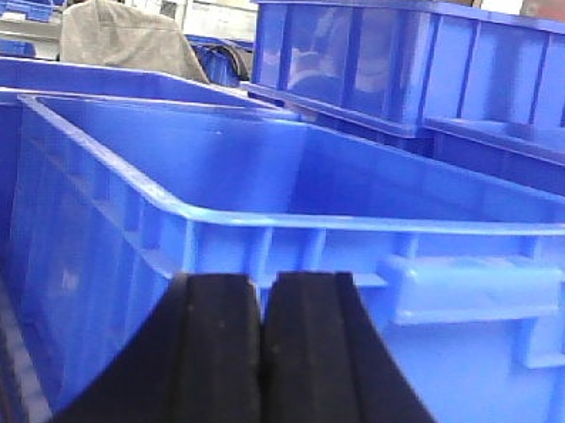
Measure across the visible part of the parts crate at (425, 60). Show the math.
Physical size ~ 15.1 cm
Edges: (422, 124), (428, 1)
Size in pixels = sqrt((428 - 422)**2 + (124 - 1)**2) = 123 px
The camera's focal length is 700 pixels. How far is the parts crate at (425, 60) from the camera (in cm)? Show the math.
Distance = focal length * physical size / size in pixels = 700 * 15.1 / 123 = 85.9 cm
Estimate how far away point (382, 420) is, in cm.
8.1
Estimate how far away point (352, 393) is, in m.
0.09
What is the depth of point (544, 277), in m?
0.35
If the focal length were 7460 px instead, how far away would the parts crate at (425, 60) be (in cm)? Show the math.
Distance = focal length * physical size / size in pixels = 7460 * 15.1 / 123 = 915.8 cm
